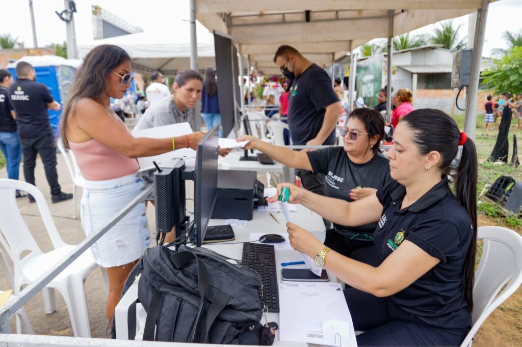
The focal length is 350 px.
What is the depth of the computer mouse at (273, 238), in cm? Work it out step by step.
Opposite edges: (258, 239), (285, 239)
Actual span across the line of sight ≈ 13.2 cm
Span in pixels = 285 - 258 = 27 px
Depth = focal length * actual span / span in pixels = 350 * 13.2 / 27 = 171.1 cm
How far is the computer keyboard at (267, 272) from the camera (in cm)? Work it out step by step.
Opposite edges: (263, 243), (269, 311)
Actual span across the line of sight ≈ 29.4 cm
Span in pixels = sqrt((269 - 263)^2 + (311 - 243)^2) = 68 px
Depth = focal length * actual span / span in pixels = 350 * 29.4 / 68 = 151.3 cm
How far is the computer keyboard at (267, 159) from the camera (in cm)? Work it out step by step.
Opposite edges: (256, 154), (274, 164)
Actual span across the line of sight ≈ 19.6 cm
Span in pixels = sqrt((274 - 256)^2 + (164 - 154)^2) = 21 px
Depth = focal length * actual span / span in pixels = 350 * 19.6 / 21 = 326.7 cm
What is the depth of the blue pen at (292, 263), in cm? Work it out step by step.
Opposite edges: (280, 265), (304, 262)
Actual span across the line of sight ≈ 10.7 cm
Span in pixels = sqrt((304 - 280)^2 + (265 - 262)^2) = 24 px
Depth = focal length * actual span / span in pixels = 350 * 10.7 / 24 = 156.0 cm
